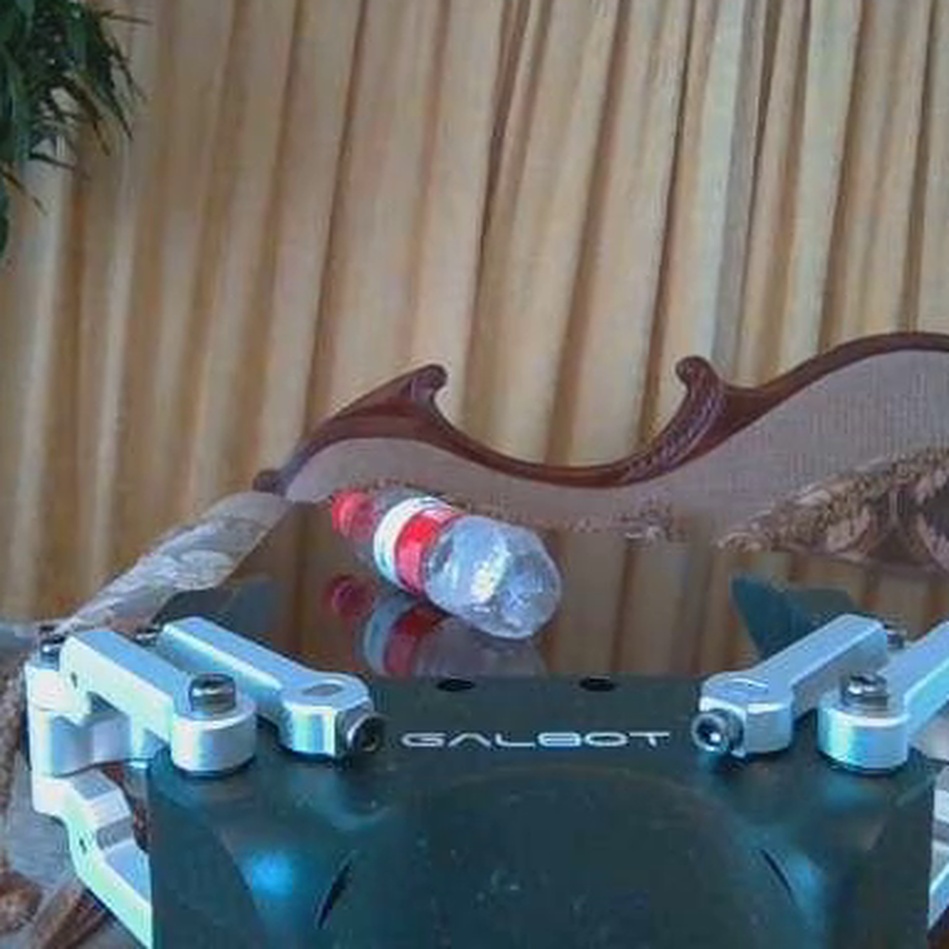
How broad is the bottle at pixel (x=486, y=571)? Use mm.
55 mm
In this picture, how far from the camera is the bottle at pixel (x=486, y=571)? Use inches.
22.3 in
